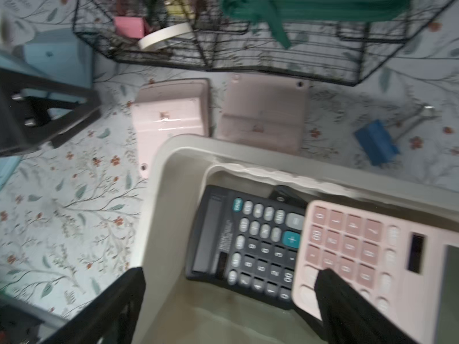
How far left or right of the fingertips is the black calculator @ (246, 228) in centimeters? Number only. Use signs: + is left.
=> -1.8
How far do I shift left or right to line up with the pink calculator @ (428, 274) in centimeters? Number only. Use signs: + is left.
=> -17.3
Along the gripper's pointing direction, would the pink calculator @ (428, 274) lie beyond a 10 centimeters advance? Answer yes or no.
=> no
With 6 centimeters more along my pointing direction, would I still be short of the black calculator @ (246, 228)? Answer yes or no.
=> yes
